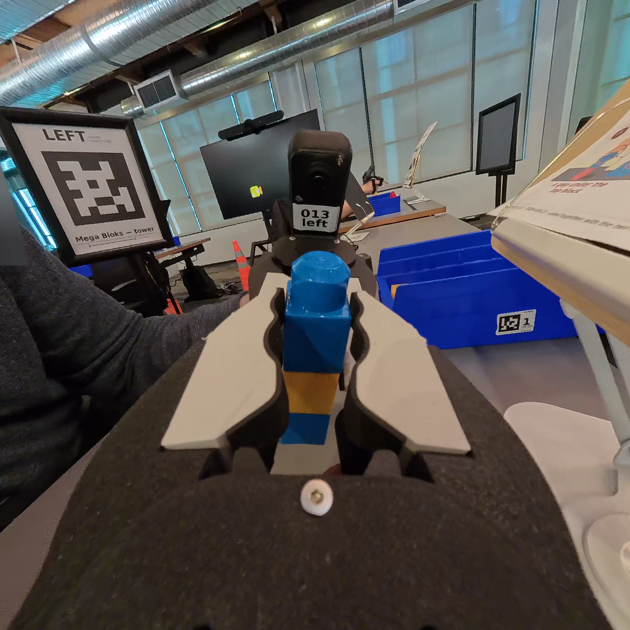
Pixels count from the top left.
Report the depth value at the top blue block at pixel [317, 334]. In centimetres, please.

Roughly 12.1 centimetres

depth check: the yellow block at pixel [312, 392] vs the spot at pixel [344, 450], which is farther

The spot at pixel [344, 450]

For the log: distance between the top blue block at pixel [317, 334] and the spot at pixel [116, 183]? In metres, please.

Roughly 0.798 metres

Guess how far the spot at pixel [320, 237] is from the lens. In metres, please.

Roughly 0.244 metres

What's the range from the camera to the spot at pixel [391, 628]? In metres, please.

Roughly 0.036 metres

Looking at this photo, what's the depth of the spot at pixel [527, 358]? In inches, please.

Roughly 11.9 inches

